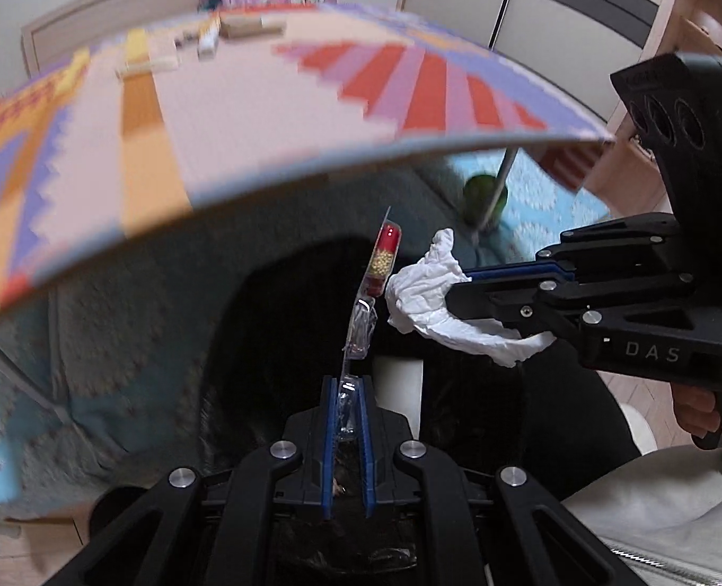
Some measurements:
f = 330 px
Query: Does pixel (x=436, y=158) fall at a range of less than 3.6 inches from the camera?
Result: nope
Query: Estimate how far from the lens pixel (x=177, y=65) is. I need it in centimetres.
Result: roughly 18.4 centimetres
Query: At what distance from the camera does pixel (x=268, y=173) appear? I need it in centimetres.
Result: roughly 11.4 centimetres
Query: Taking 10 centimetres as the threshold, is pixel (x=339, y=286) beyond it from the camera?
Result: yep
